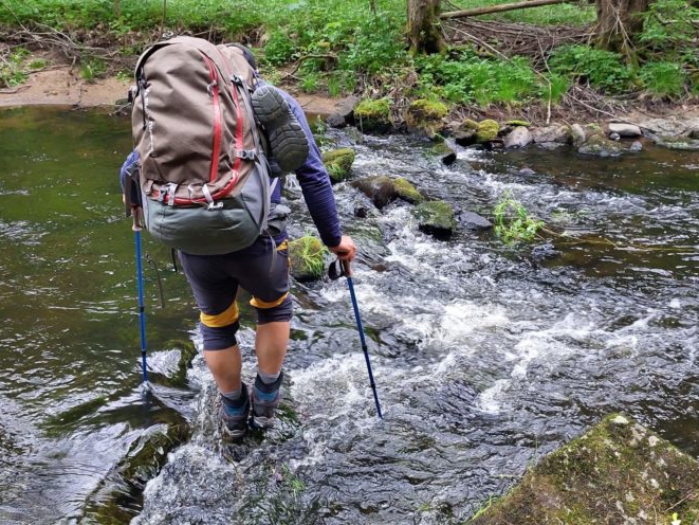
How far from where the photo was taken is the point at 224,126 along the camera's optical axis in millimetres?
2510

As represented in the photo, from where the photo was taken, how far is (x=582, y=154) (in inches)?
405

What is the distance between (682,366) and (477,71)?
940 cm

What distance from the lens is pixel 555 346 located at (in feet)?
15.9

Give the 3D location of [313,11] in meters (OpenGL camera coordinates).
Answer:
(-0.96, 6.64, -16.14)

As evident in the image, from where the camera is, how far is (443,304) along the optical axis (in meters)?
5.62

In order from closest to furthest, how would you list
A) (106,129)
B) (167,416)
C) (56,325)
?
(167,416), (56,325), (106,129)

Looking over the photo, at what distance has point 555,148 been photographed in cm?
1060

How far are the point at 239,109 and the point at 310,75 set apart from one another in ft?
40.1

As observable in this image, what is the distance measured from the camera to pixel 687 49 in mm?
12881

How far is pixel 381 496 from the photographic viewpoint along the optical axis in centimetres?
335

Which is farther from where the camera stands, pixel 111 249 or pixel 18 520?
pixel 111 249

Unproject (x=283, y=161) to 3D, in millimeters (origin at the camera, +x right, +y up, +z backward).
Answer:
(-296, 454, -2742)

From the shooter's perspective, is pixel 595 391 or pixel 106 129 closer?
pixel 595 391

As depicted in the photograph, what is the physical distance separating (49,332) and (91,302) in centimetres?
57

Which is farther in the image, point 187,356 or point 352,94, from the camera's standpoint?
point 352,94

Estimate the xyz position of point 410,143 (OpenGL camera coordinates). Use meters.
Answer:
(1.09, 2.13, -10.94)

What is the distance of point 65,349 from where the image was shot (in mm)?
4587

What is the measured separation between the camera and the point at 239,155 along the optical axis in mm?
2550

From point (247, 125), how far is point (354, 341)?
2640mm

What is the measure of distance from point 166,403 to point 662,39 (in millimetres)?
12654

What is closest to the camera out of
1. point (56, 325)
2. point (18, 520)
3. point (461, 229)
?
point (18, 520)

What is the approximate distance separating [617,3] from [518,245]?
8.78 metres
